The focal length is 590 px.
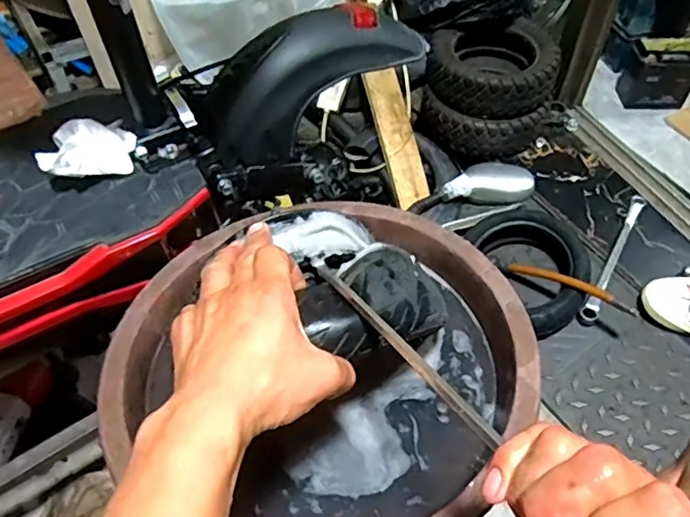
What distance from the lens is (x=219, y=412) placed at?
0.327 meters

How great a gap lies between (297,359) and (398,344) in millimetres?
65

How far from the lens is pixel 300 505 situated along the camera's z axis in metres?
0.479

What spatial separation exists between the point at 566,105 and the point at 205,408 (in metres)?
1.152

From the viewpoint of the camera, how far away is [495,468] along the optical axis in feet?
0.878

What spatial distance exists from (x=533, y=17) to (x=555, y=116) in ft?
0.666

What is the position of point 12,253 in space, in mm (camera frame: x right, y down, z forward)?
(-301, -3, 562)

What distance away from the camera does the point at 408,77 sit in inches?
47.35

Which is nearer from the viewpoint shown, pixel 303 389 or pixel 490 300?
pixel 303 389

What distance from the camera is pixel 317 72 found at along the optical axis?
0.666 meters

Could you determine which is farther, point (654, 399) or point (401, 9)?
point (401, 9)

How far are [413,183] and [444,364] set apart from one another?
0.620 metres

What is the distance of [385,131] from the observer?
113.1 cm

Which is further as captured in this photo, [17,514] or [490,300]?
[17,514]

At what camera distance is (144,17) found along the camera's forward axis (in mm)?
1173

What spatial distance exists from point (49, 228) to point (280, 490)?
0.326 m

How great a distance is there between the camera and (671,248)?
1.032m

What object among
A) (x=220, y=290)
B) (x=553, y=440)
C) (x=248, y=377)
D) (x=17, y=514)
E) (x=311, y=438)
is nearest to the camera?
(x=553, y=440)

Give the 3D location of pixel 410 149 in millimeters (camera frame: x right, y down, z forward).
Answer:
(129, -211, 1144)

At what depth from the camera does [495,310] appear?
0.545 meters

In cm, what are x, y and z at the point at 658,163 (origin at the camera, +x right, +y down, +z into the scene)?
(64.1, -19.4, 116.2)

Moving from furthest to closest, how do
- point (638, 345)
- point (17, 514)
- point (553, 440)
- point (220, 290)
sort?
point (638, 345)
point (17, 514)
point (220, 290)
point (553, 440)

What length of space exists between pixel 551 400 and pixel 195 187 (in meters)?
0.652
